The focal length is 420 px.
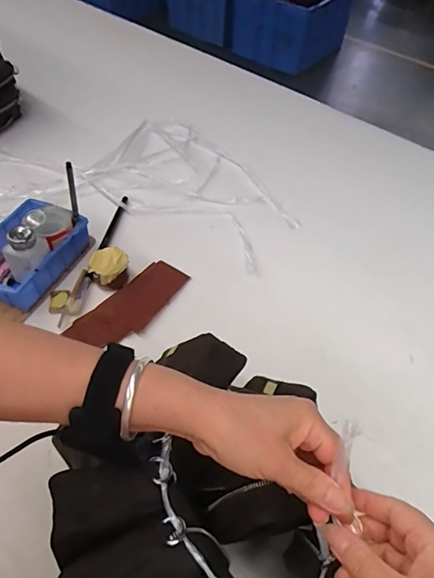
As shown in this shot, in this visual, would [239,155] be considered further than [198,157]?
Yes

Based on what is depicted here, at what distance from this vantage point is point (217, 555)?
0.345 meters

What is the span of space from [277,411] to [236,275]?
0.469 m

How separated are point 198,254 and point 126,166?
315 millimetres

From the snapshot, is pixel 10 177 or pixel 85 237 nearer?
pixel 85 237

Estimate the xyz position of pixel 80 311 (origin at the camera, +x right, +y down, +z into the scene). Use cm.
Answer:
(-22.5, 3.7, 68.5)

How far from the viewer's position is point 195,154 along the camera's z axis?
0.971m

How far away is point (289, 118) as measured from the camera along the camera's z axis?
1.393 meters

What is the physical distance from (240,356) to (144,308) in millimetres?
282

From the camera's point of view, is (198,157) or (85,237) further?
(198,157)

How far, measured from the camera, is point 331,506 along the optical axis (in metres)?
0.285

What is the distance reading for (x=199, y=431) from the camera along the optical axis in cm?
28.2

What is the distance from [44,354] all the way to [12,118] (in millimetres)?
969

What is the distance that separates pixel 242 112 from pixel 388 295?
965mm

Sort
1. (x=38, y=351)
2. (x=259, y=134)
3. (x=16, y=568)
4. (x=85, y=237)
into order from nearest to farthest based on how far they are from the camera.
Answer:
(x=38, y=351), (x=16, y=568), (x=85, y=237), (x=259, y=134)

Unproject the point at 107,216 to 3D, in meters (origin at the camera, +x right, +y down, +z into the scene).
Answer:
(-0.217, -0.143, 0.821)

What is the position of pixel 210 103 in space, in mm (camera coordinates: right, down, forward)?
(-25, -670, 1498)

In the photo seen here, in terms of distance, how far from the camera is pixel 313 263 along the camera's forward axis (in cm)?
77.8

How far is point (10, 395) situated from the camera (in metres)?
0.283

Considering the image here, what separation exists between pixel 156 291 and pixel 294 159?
86.3cm

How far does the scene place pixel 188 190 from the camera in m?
0.896

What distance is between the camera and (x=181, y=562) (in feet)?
1.028

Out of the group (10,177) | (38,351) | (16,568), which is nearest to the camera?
(38,351)
